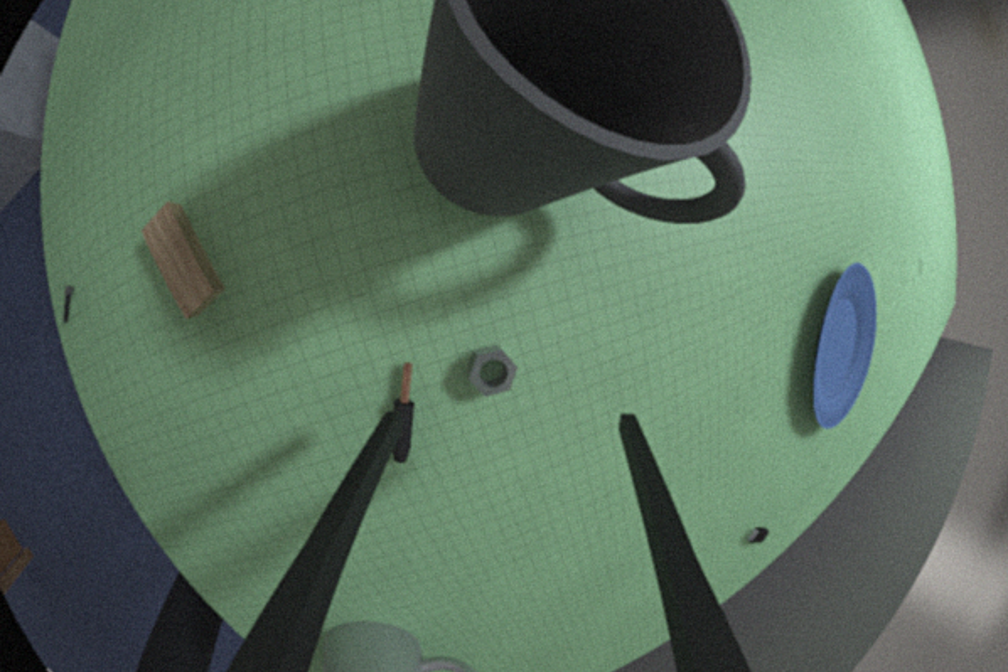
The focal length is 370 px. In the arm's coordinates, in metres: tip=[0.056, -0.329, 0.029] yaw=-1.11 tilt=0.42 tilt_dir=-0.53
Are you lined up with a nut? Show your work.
Nut: at (496, 383)
Going straight down, the gripper lands at: (481, 382)
Gap right in the picture: about 0.008 m
Gap up in the picture: about -0.003 m
Picture right, in the arm's axes = (cos(yaw), sin(yaw)) = (cos(-1.11), sin(-1.11)) = (0.445, -0.896)
Picture up, in the arm's axes = (-sin(yaw), cos(yaw)) = (0.896, 0.445)
Move = gap right * picture right + gap up * picture up = 0.008 * (0.445, -0.896) + (-0.003) * (0.896, 0.445) = (0.001, -0.009) m
Target = tip + move = (0.056, -0.329) + (0.001, -0.009) = (0.057, -0.338) m
Distance to move = sqrt(0.001^2 + (-0.009)^2) = 0.009 m
Lined up (within 0.02 m)? 0.009 < 0.02, so yes
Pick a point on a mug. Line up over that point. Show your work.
Mug: at (592, 53)
Going straight down, the gripper lands at: (481, 382)
Gap right in the picture: about 0.035 m
Gap up in the picture: about 0.134 m
Picture right, in the arm's axes = (cos(yaw), sin(yaw)) = (cos(-1.11), sin(-1.11)) = (0.445, -0.896)
Picture up, in the arm's axes = (-sin(yaw), cos(yaw)) = (0.896, 0.445)
Move = gap right * picture right + gap up * picture up = 0.035 * (0.445, -0.896) + 0.134 * (0.896, 0.445) = (0.136, 0.028) m
Target = tip + move = (0.056, -0.329) + (0.136, 0.028) = (0.192, -0.301) m
Distance to move = sqrt(0.136^2 + 0.028^2) = 0.139 m
Already lined up (within 0.02 m)? 0.139 >= 0.02, so no
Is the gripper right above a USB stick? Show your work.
USB stick: at (757, 534)
Going straight down, the gripper lands at: (481, 382)
Gap right in the picture: about 0.261 m
Gap up in the picture: about -0.202 m
Picture right, in the arm's axes = (cos(yaw), sin(yaw)) = (cos(-1.11), sin(-1.11)) = (0.445, -0.896)
Picture up, in the arm's axes = (-sin(yaw), cos(yaw)) = (0.896, 0.445)
Move = gap right * picture right + gap up * picture up = 0.261 * (0.445, -0.896) + (-0.202) * (0.896, 0.445) = (-0.065, -0.324) m
Target = tip + move = (0.056, -0.329) + (-0.065, -0.324) = (-0.009, -0.653) m
Distance to move = sqrt((-0.065)^2 + (-0.324)^2) = 0.330 m
Lined up (within 0.02 m)? 0.330 >= 0.02, so no
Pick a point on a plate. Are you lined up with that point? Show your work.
Plate: at (845, 346)
Going straight down, the gripper lands at: (481, 382)
Gap right in the picture: about 0.366 m
Gap up in the picture: about -0.018 m, ignoring height (the point only appears above the landing spot because of the viewpoint)
Picture right, in the arm's axes = (cos(yaw), sin(yaw)) = (cos(-1.11), sin(-1.11)) = (0.445, -0.896)
Picture up, in the arm's axes = (-sin(yaw), cos(yaw)) = (0.896, 0.445)
Move = gap right * picture right + gap up * picture up = 0.366 * (0.445, -0.896) + (-0.018) * (0.896, 0.445) = (0.147, -0.336) m
Target = tip + move = (0.056, -0.329) + (0.147, -0.336) = (0.203, -0.665) m
Distance to move = sqrt(0.147^2 + (-0.336)^2) = 0.367 m
Lined up (within 0.02 m)? 0.367 >= 0.02, so no
